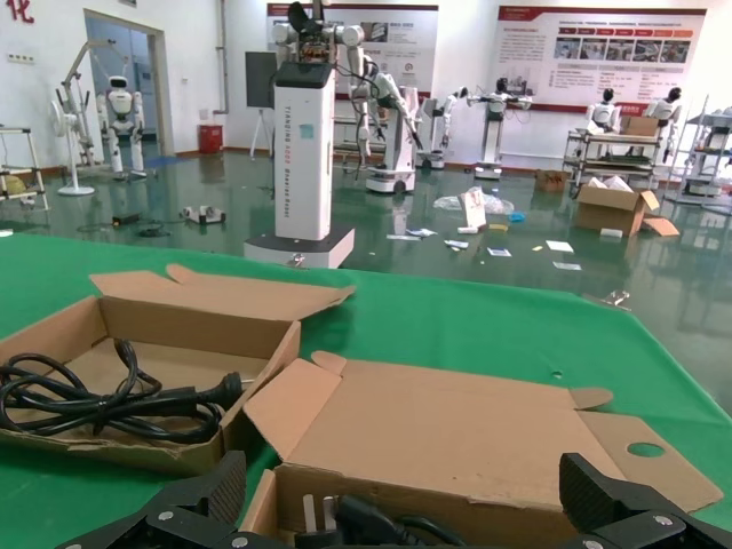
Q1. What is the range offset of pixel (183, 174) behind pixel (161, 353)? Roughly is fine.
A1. about 19 ft

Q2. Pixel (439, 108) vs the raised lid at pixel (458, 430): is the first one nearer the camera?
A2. no

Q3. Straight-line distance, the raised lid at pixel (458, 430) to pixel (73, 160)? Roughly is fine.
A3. about 20 ft

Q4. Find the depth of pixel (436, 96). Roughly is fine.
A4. about 22 ft

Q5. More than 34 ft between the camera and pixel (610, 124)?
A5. no

